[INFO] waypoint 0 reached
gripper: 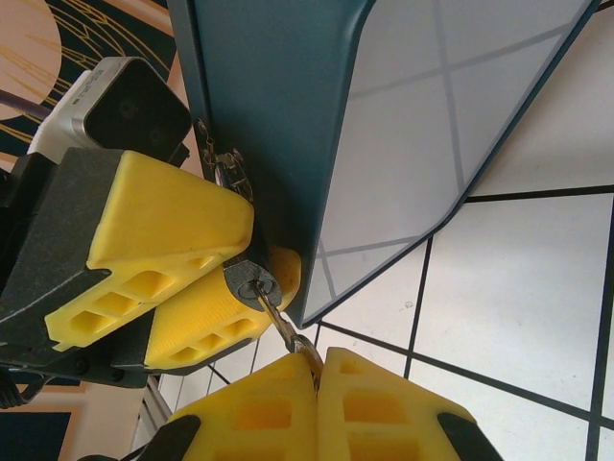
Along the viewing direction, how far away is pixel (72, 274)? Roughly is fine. 9 cm
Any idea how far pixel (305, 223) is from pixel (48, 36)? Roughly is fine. 72 cm
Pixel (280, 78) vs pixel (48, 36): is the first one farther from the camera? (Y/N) N
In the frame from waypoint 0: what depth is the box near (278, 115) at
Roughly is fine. 10 cm
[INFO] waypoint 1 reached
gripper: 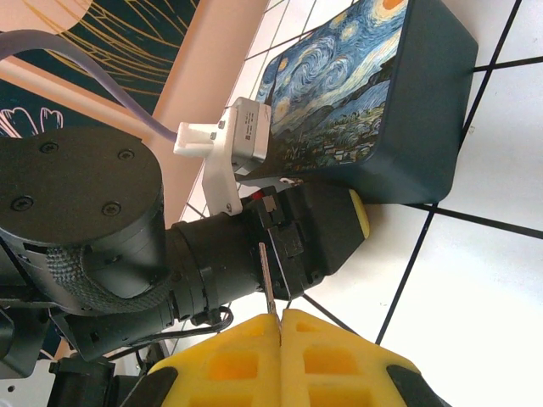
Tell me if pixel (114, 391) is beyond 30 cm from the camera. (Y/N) Y
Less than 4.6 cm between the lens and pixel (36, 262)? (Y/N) N
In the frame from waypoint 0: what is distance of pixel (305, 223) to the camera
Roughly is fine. 12 cm
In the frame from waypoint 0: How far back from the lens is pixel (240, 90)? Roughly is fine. 11 cm
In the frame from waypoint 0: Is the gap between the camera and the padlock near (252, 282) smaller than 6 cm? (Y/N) N
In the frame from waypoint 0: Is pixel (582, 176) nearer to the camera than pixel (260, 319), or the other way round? pixel (260, 319)
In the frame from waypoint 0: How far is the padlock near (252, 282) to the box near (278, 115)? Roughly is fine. 5 cm
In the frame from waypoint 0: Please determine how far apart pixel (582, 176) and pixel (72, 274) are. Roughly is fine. 21 cm
